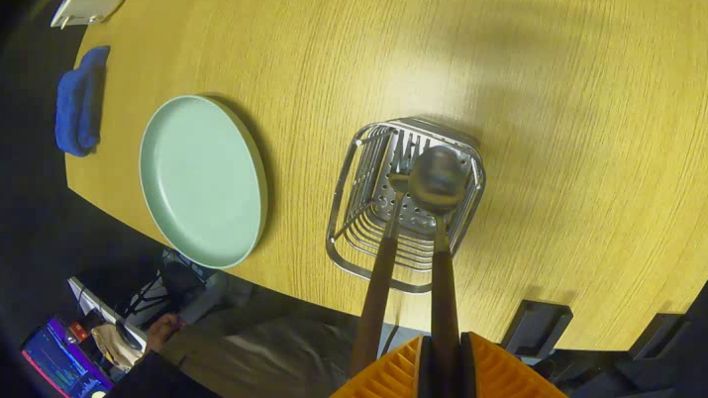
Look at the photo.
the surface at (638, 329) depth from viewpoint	23.1 centimeters.
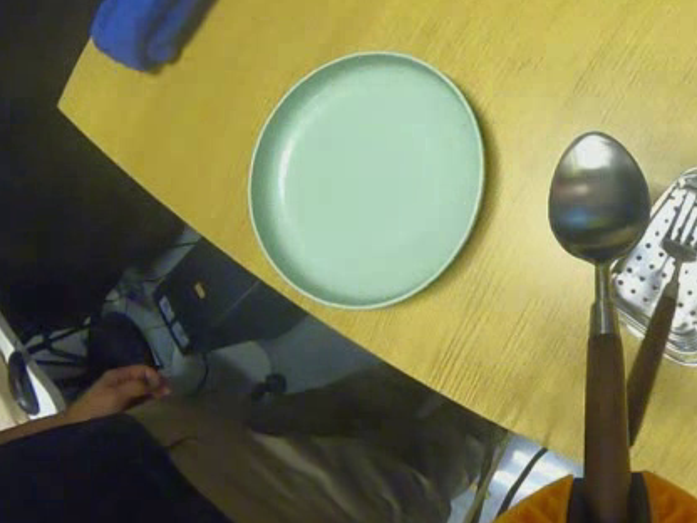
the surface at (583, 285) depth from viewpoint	35.1 centimeters.
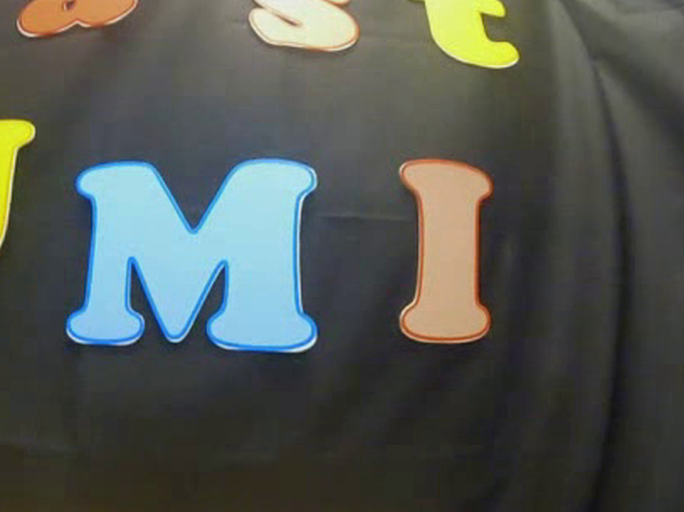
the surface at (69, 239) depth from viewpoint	71.2 centimeters.
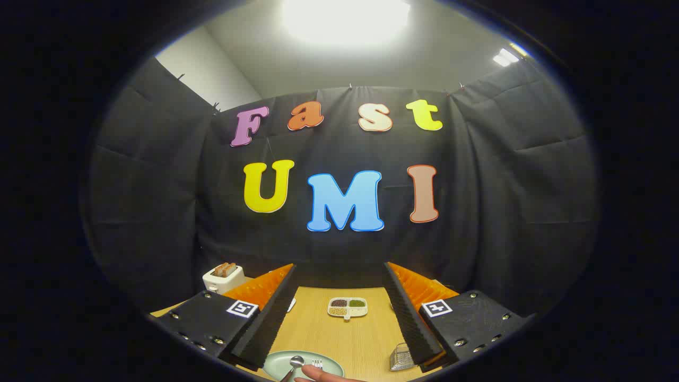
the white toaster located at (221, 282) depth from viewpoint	44.4 centimeters.
